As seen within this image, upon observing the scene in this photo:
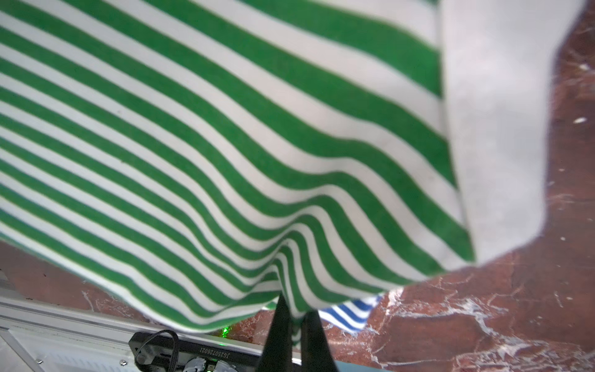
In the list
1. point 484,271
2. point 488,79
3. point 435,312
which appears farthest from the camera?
point 435,312

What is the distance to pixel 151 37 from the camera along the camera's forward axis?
64mm

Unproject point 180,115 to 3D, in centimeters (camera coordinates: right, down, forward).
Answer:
(-4.0, -2.3, 7.2)

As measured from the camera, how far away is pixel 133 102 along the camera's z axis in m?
0.073

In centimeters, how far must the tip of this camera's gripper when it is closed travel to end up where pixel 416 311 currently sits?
13.5

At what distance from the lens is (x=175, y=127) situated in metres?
0.074

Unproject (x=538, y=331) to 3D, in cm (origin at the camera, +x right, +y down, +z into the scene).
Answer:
(19.2, 10.9, 16.5)

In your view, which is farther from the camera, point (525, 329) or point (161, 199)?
point (525, 329)

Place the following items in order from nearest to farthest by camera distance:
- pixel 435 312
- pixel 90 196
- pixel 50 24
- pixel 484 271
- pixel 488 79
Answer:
pixel 488 79, pixel 50 24, pixel 90 196, pixel 484 271, pixel 435 312

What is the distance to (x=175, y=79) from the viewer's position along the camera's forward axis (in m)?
0.067

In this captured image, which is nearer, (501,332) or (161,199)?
(161,199)

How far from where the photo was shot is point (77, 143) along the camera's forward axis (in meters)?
0.080

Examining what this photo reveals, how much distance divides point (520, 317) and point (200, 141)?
25.1 centimetres

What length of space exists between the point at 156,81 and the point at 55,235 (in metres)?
0.083

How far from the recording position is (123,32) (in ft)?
0.212

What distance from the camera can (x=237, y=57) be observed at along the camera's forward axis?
0.198 ft

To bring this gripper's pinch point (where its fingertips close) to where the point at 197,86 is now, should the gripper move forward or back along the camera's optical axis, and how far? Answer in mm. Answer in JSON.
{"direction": "back", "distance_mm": 28}

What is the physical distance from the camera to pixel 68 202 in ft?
0.290

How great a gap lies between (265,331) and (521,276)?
0.215 metres

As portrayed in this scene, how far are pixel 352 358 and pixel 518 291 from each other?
153 mm

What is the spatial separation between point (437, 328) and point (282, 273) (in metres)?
0.174

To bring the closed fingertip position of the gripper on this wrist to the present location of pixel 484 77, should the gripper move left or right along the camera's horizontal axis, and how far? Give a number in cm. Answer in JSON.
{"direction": "right", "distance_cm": 3.9}

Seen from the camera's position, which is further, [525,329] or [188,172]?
[525,329]

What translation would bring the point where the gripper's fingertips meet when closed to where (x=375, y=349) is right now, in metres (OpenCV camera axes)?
(0.076, 0.098, 0.106)

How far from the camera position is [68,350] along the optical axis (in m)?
0.280

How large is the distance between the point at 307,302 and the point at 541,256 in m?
0.166

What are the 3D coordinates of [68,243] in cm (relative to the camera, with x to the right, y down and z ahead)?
(-10.1, 2.5, 9.3)
